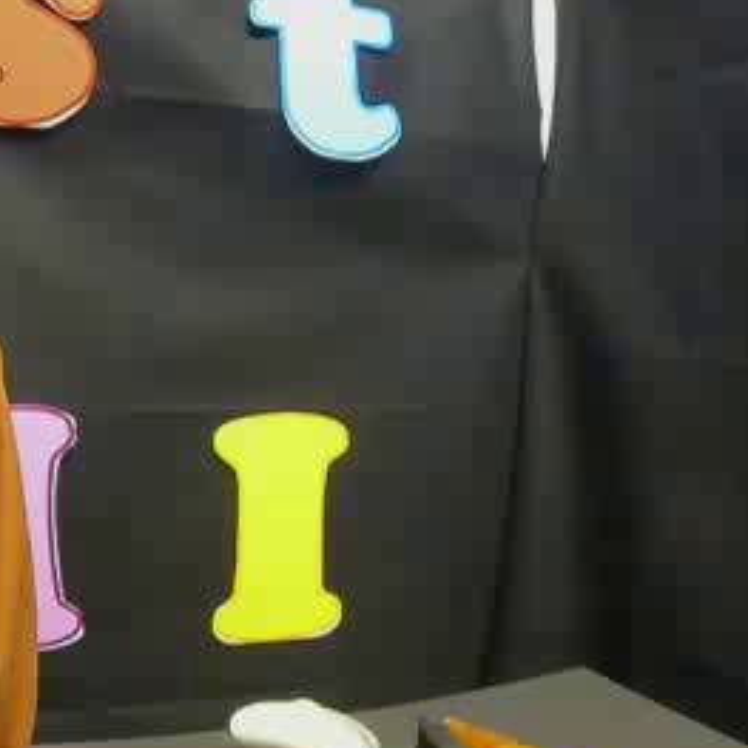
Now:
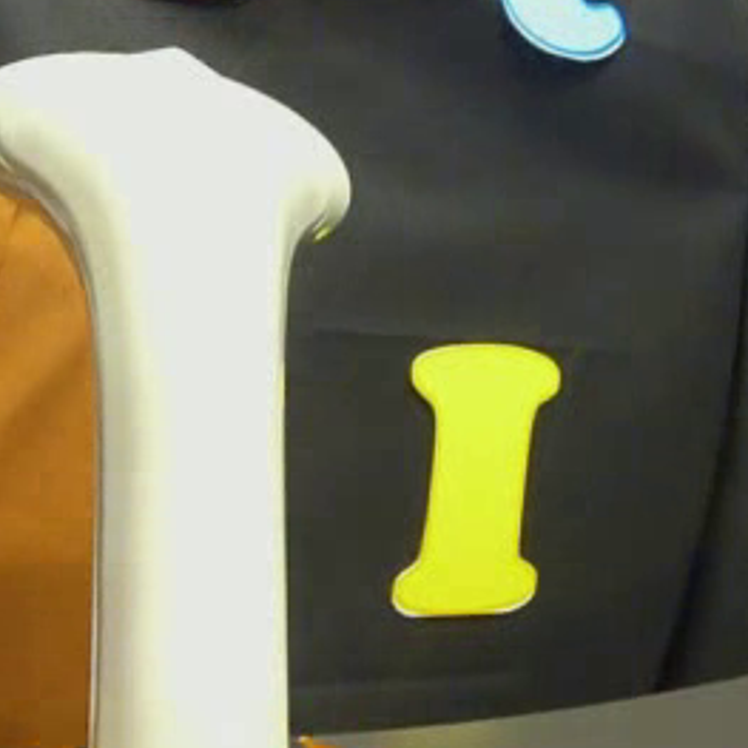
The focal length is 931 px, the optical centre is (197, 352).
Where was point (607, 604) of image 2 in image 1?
[407, 627]
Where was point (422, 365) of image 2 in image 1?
[223, 435]
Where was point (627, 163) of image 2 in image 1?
[411, 243]
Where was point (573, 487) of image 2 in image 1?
[368, 530]
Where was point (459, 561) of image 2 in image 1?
[269, 596]
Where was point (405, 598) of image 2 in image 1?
[224, 629]
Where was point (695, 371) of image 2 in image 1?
[479, 421]
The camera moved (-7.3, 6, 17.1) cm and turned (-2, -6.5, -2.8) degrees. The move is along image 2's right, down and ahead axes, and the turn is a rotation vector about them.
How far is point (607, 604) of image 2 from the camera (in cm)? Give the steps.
In image 1: (407, 627)
Lens distortion: too large to triangulate
Depth by eye ≈ 93.8 cm
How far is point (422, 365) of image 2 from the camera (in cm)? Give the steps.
In image 1: (223, 435)
Lens distortion: too large to triangulate
Depth by eye ≈ 86.5 cm
